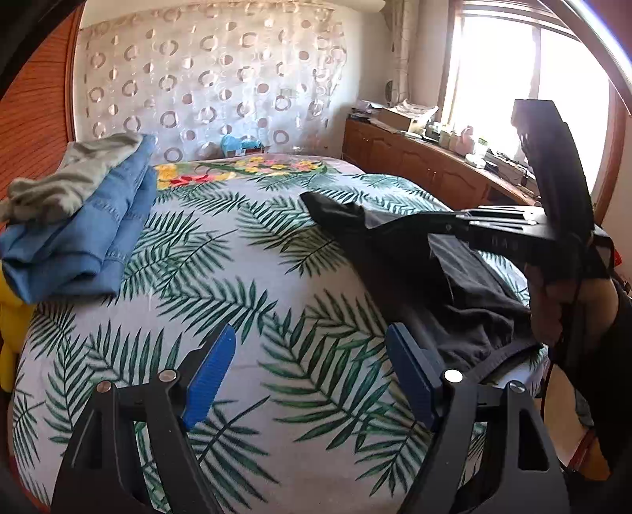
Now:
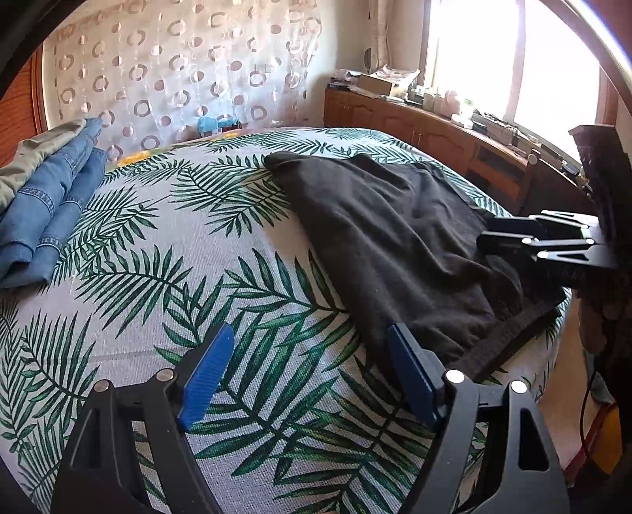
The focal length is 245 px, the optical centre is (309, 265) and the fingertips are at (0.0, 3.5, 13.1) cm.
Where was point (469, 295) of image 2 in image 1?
[475, 331]
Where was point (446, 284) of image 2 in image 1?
[460, 323]
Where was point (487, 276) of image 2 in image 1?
[488, 318]
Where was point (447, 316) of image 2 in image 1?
[459, 344]
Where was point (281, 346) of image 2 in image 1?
[354, 361]
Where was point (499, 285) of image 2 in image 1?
[496, 325]
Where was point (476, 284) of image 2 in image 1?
[480, 324]
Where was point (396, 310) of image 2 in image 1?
[429, 338]
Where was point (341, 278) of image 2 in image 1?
[390, 315]
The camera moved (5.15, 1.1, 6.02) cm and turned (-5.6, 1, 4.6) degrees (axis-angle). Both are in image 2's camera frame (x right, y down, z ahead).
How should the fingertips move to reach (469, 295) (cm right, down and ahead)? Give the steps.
In image 1: (475, 331)
Lens distortion: too large to triangulate
Depth by eye ≈ 14.0 cm
Right of the camera ≈ 10.9 cm
Down from the camera ≈ 2.0 cm
Offset = (right, down, depth) - fingertips = (10.9, 2.0, 14.0) - (0.0, 3.5, 13.1) = (10.9, -1.5, 0.9) cm
Between the fingers? no
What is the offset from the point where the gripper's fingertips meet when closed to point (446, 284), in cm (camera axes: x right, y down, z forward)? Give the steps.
In image 1: (460, 323)
Lens distortion: too large to triangulate
Depth by eye ≈ 14.8 cm
Right of the camera ≈ 9.4 cm
Down from the camera ≈ 1.3 cm
Offset = (right, down, depth) - fingertips = (9.4, 1.3, 14.8) - (0.0, 3.5, 13.1) = (9.4, -2.2, 1.7) cm
Between the fingers? no
